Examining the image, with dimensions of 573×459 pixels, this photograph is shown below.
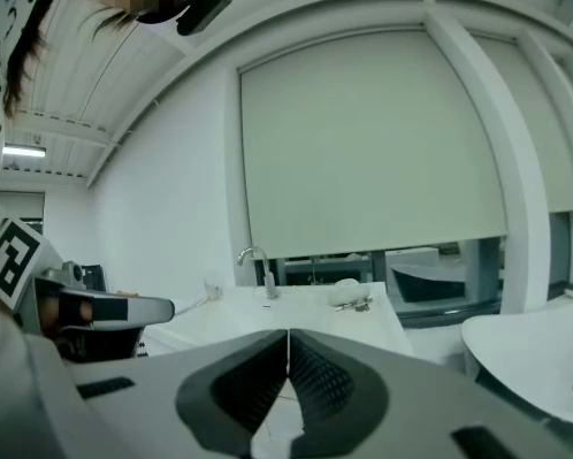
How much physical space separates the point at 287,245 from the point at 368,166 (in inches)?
25.40

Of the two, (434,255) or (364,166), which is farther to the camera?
(434,255)

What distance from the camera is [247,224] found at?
112.5 cm

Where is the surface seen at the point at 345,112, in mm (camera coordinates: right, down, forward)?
(346, -706, 904)

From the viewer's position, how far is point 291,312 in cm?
65.6

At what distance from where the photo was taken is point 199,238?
104.3 centimetres

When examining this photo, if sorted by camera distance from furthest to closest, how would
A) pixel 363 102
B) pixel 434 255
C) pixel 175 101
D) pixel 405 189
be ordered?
1. pixel 434 255
2. pixel 175 101
3. pixel 363 102
4. pixel 405 189

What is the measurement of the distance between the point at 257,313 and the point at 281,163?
0.85 metres

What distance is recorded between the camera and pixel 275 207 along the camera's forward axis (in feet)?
3.47

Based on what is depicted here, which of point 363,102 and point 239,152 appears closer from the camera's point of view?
point 363,102

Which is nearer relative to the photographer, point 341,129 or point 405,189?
point 405,189

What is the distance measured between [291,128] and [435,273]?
1676mm

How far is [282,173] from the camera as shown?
104.5 centimetres

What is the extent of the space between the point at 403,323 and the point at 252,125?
65.23 inches

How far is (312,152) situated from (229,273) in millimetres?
854

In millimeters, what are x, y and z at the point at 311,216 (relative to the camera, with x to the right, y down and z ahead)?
(140, -72, 976)

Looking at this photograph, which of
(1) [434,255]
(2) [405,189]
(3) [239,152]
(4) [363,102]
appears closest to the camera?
(2) [405,189]

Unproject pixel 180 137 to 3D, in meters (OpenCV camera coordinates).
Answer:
(-0.833, -0.730, 1.171)

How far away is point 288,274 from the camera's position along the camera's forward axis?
1.63 meters

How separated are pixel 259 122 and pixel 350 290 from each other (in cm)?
118.5

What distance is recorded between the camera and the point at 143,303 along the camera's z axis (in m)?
0.13

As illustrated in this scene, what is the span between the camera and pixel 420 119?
29.30 inches

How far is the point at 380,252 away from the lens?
34.03 inches
